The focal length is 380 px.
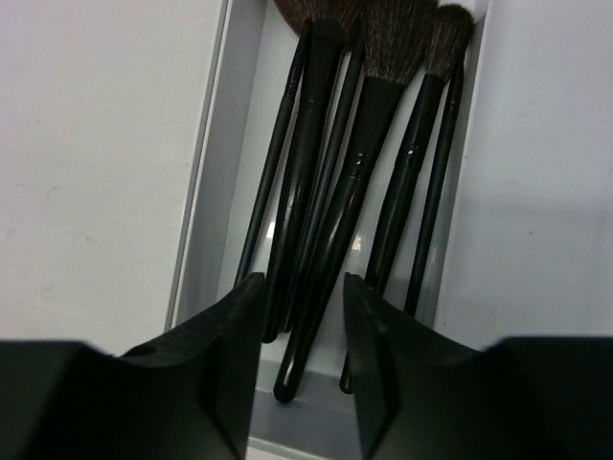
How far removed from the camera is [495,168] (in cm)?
16.7

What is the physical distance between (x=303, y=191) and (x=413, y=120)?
0.189 ft

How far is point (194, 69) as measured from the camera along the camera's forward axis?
0.204 meters

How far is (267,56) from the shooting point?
19.0 centimetres

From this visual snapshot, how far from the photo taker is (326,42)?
17.4cm

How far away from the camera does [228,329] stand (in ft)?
0.290

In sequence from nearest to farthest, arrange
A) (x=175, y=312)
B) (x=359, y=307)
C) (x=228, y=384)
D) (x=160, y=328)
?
(x=228, y=384) → (x=359, y=307) → (x=175, y=312) → (x=160, y=328)

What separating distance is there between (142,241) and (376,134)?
13.6 centimetres

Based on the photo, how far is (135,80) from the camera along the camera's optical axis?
0.212 m

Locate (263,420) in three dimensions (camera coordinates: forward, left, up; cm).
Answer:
(16.3, 1.7, -8.3)

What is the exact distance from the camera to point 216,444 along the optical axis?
0.076 meters

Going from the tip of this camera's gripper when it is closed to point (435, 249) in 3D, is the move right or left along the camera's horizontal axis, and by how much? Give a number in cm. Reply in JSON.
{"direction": "right", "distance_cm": 6.0}

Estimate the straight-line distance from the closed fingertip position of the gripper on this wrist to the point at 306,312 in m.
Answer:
0.029

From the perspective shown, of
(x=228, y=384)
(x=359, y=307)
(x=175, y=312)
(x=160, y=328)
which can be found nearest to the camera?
(x=228, y=384)

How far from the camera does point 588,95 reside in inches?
6.33

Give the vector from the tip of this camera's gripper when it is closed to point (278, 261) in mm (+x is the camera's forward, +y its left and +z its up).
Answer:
(26, 12, 6)

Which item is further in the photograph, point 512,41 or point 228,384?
point 512,41

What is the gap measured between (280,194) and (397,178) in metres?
0.056

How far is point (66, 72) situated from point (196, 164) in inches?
5.09

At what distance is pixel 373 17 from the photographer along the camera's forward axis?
0.167 meters

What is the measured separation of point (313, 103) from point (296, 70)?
18 millimetres

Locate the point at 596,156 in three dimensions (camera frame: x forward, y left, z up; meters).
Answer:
(0.159, -0.125, 0.031)

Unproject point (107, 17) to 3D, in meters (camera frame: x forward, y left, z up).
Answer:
(0.218, 0.114, 0.123)

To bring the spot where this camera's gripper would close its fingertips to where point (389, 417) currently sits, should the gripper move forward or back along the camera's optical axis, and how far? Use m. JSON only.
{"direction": "back", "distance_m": 0.085}

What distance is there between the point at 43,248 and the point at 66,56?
0.115 meters

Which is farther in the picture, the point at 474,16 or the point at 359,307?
the point at 474,16

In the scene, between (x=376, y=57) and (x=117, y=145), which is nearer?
(x=376, y=57)
